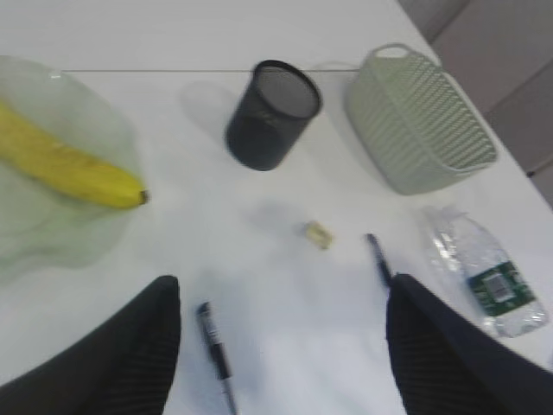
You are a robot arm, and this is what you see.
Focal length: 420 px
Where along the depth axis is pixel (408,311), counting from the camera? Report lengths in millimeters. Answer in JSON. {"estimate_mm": 102}
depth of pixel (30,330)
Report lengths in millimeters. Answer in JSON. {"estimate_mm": 335}
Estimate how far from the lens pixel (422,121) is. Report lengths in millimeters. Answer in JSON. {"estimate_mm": 688}
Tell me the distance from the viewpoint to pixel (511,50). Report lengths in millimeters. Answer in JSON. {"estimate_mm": 1562}
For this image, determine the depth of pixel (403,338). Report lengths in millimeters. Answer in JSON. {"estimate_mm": 106}
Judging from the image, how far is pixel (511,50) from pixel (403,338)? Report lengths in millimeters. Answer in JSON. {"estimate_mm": 1763}
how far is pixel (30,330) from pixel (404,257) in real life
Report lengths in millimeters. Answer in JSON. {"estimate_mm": 416}
